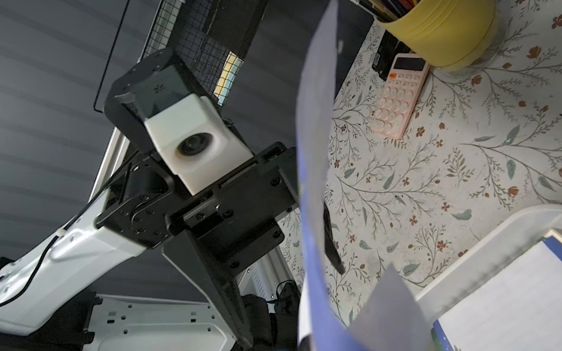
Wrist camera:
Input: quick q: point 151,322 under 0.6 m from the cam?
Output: Yes
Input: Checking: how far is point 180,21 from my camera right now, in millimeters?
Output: That's 599 mm.
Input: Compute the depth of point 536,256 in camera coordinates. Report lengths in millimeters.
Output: It's roughly 279 mm from the lens.
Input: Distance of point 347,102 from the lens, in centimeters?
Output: The depth is 67.9 cm.
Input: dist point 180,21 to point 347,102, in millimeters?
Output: Best guess: 350 mm.
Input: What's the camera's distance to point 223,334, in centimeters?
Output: About 48.8 cm from the camera.
